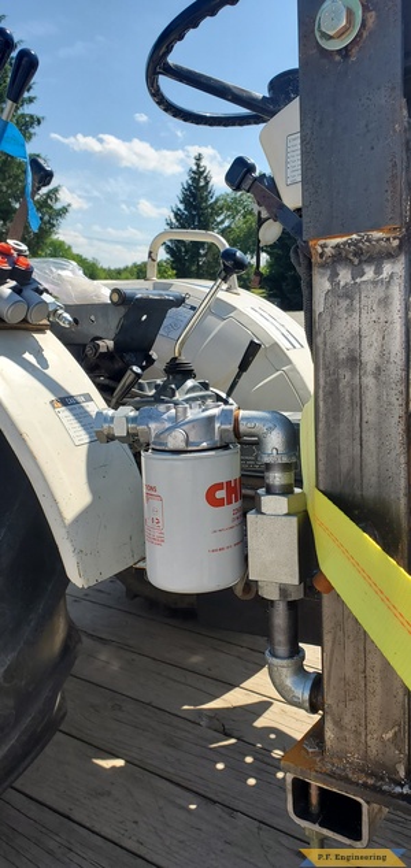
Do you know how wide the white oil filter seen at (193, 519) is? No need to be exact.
Roughly 10 cm
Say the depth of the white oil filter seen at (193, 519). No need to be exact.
Roughly 106 cm
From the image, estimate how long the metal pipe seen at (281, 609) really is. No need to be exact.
Roughly 30 cm
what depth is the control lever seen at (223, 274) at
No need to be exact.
Roughly 148 cm
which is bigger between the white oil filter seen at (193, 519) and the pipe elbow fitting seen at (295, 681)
The white oil filter
